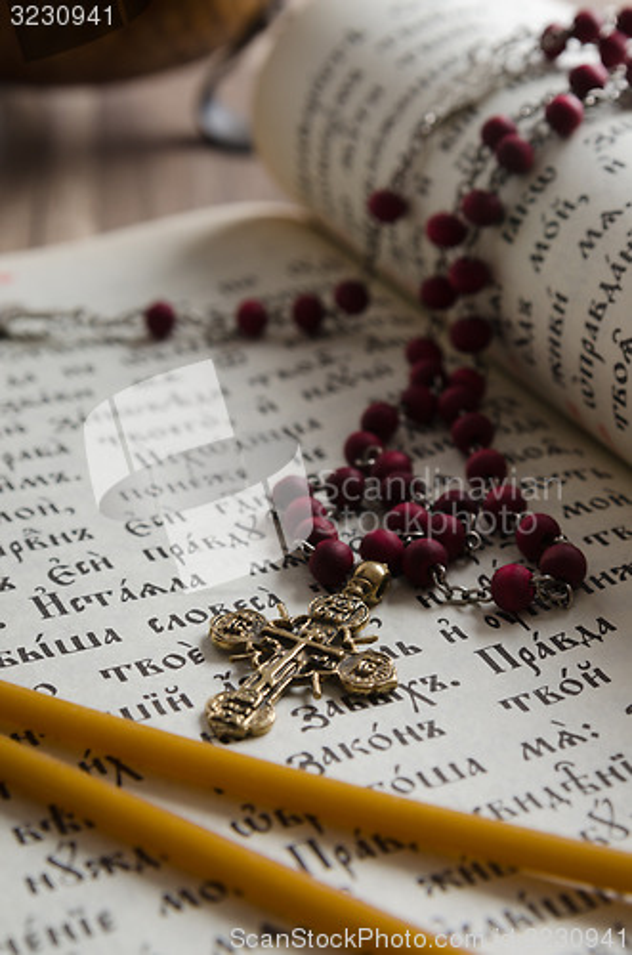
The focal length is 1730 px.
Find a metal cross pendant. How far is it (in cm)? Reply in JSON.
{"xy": [300, 654], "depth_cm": 27.4}
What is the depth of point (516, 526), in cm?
30.3
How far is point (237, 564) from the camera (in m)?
0.297
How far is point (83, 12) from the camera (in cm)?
31.1
